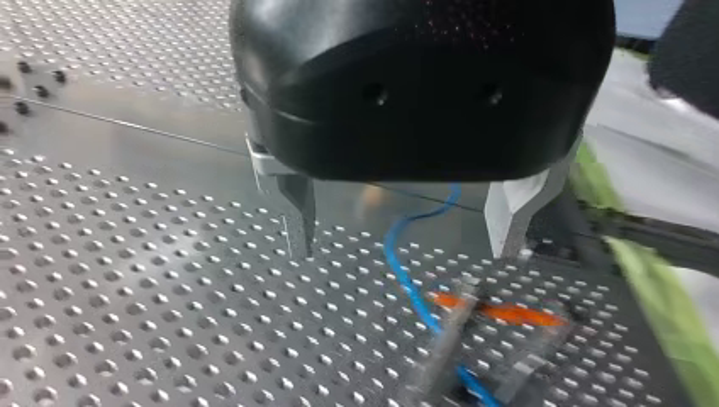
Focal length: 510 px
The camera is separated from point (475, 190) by four hundred eighty-eight millimetres.
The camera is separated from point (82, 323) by two hundred eighty millimetres.
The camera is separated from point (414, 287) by three hundred sixty-five millimetres.
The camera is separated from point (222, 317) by three hundred five millimetres.
